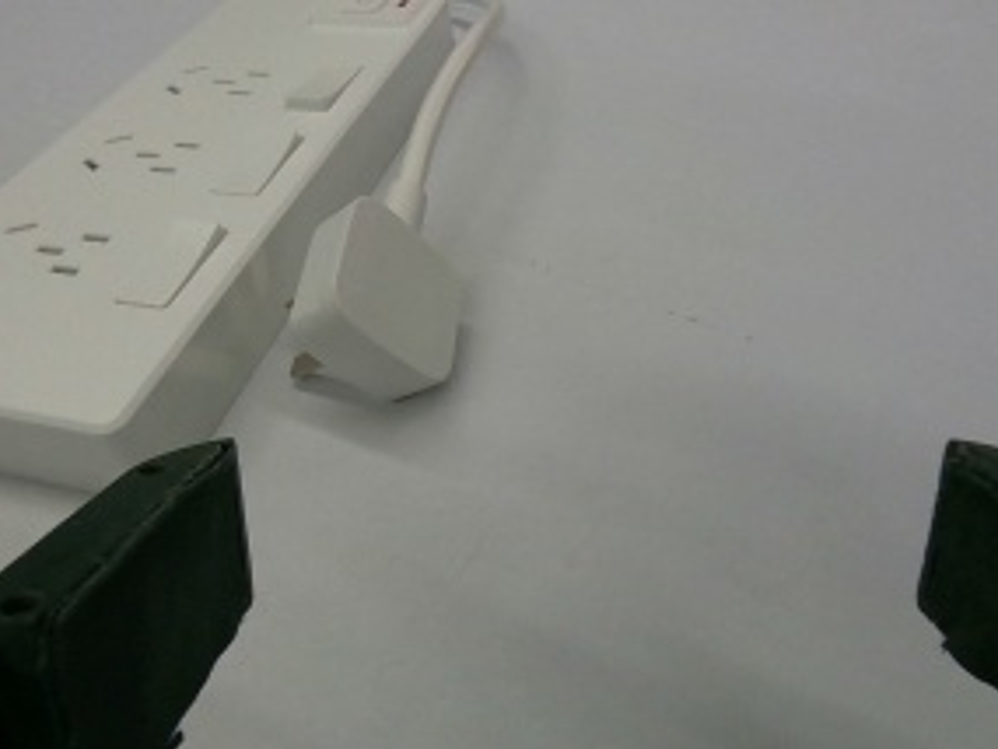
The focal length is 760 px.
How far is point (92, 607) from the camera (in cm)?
6.2
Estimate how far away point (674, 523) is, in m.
0.151
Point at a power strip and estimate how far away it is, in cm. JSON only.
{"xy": [47, 358], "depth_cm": 16.1}
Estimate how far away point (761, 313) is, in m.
0.189
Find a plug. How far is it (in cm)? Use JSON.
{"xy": [376, 306], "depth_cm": 16.1}
